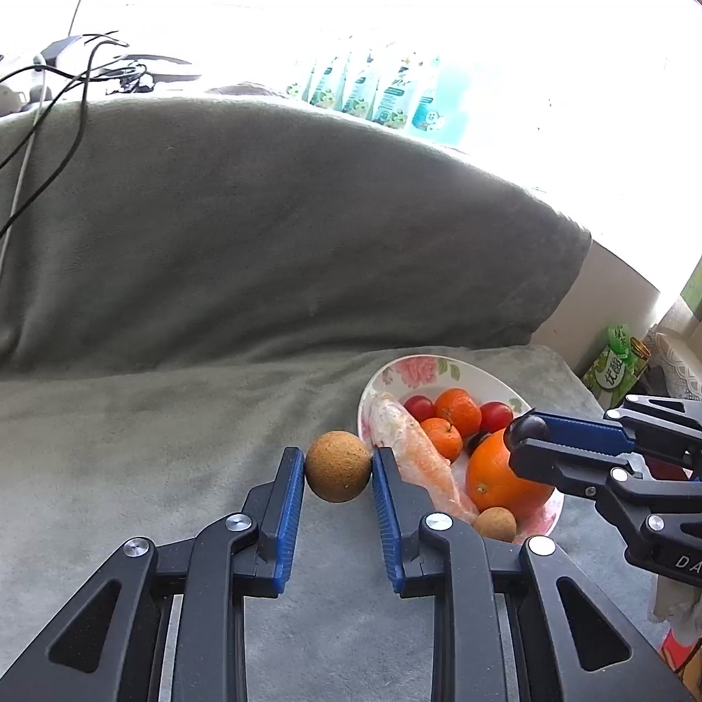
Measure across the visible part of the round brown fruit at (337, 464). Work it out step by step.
Physical size ≈ 2.7 cm
Endpoints: (337, 431), (337, 503)
Size in the image = 503 - 431 = 72 px
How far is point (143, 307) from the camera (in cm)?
22.8
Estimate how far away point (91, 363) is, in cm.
23.1
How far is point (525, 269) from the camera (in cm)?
35.3
